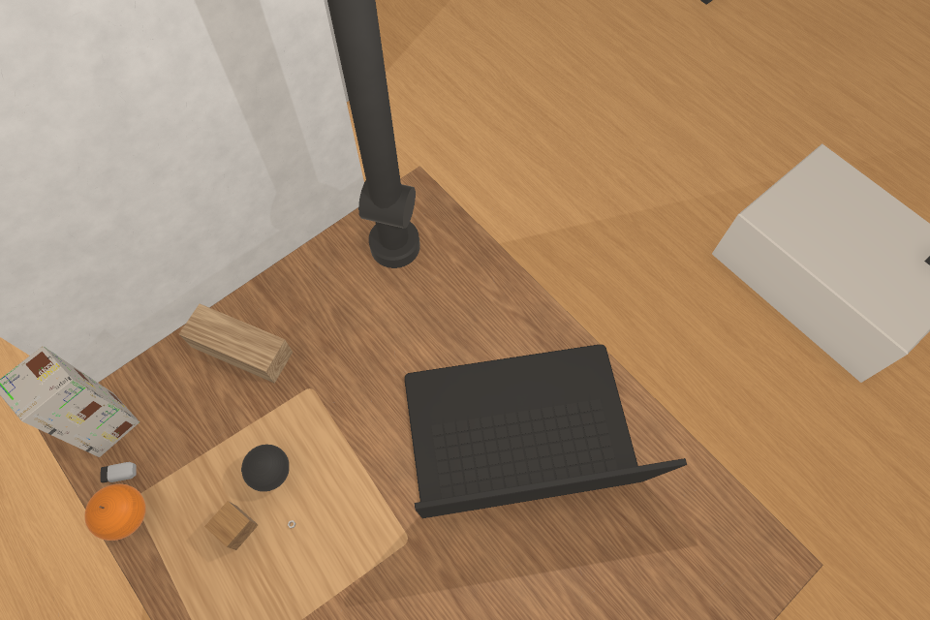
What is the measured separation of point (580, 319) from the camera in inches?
78.68

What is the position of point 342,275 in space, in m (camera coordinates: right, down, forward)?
(-0.209, -0.059, 1.141)

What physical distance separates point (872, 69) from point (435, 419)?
7.599 feet

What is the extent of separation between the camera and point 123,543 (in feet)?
3.134

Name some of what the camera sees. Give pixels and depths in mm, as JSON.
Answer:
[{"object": "cube", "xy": [231, 525], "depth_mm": 924}, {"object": "block", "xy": [236, 343], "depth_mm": 1030}]

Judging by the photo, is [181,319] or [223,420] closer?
[223,420]

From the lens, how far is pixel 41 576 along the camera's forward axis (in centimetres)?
168.9

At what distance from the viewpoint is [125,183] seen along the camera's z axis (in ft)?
3.773

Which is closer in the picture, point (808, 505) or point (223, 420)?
point (223, 420)

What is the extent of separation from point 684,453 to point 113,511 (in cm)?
81.6

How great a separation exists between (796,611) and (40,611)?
187.0 cm

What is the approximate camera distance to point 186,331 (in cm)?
103.8

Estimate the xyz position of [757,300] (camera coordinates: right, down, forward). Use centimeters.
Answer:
(88.3, -2.8, 202.6)

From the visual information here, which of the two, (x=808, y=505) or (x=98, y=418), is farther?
(x=808, y=505)

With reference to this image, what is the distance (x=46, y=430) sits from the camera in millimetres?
877

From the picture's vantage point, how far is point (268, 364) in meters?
1.016

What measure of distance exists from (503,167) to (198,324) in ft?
4.597

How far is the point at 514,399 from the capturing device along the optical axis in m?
1.036
